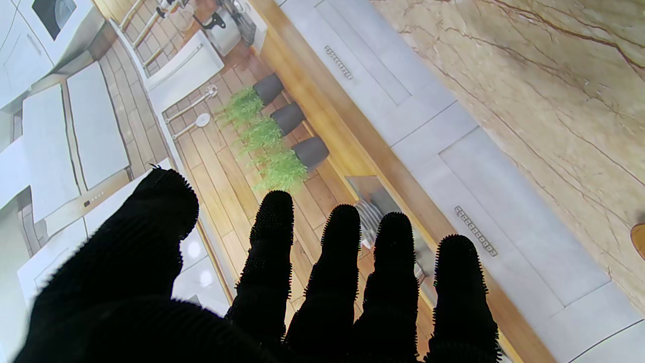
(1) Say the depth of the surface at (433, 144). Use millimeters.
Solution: 412 millimeters
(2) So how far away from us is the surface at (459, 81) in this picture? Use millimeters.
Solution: 354 millimeters
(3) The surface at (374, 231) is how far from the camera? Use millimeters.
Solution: 402 millimeters
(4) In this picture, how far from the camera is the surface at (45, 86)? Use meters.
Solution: 0.714 meters
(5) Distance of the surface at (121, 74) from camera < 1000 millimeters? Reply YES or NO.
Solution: YES
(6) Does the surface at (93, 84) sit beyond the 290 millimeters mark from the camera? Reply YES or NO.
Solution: YES
